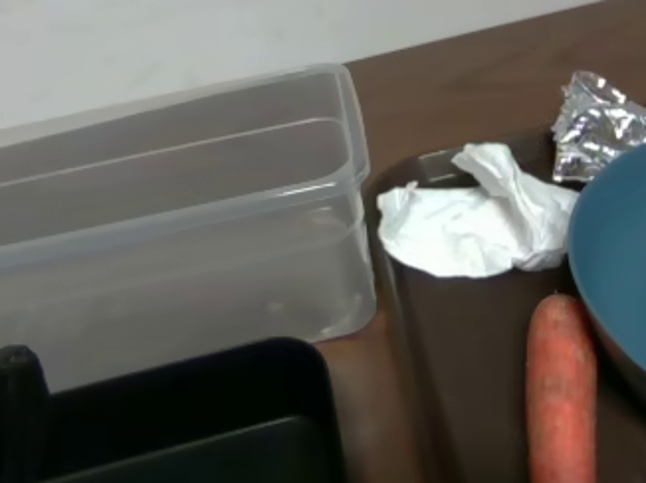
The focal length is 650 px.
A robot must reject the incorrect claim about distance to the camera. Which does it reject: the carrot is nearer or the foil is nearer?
The foil is nearer.
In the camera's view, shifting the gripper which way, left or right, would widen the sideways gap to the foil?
Left.
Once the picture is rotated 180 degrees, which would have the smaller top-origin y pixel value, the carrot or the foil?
The carrot.
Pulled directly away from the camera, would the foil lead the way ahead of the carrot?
Yes.
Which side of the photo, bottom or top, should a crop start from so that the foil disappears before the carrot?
Top.
